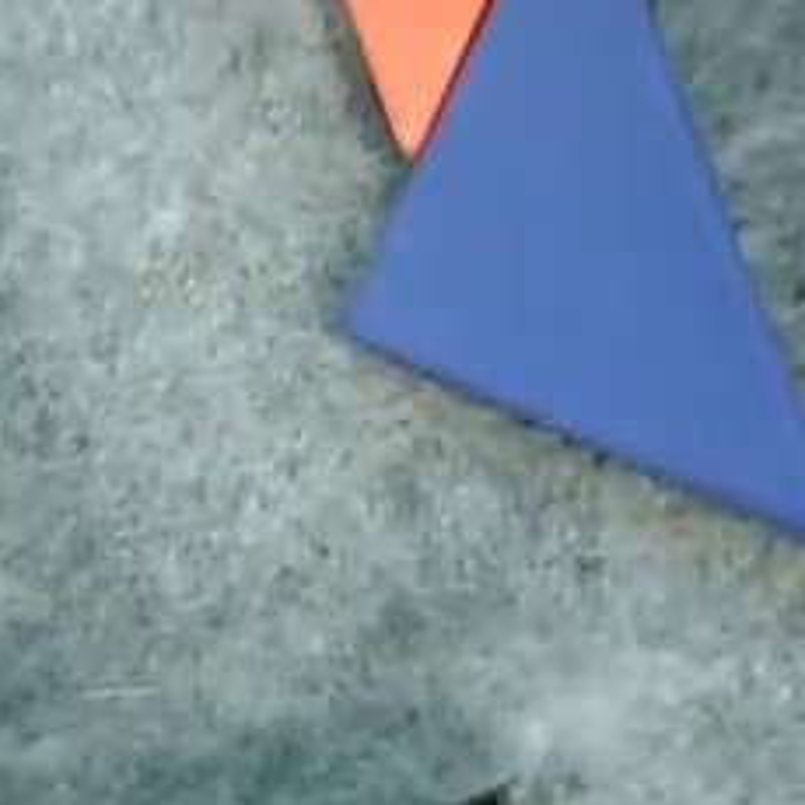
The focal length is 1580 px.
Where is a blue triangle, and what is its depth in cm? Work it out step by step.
Position in the image: (561, 274)
Endpoints: (347, 325), (714, 187)
Size in the image = √((714 − 347)² + (325 − 187)²) = 392 px
Physical size ≈ 3.3 cm
Depth = focal length × physical size ÷ size in the image = 1580 × 3.3 ÷ 392 = 13.3 cm
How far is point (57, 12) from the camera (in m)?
0.16
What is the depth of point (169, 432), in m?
0.15
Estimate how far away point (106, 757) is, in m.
0.15
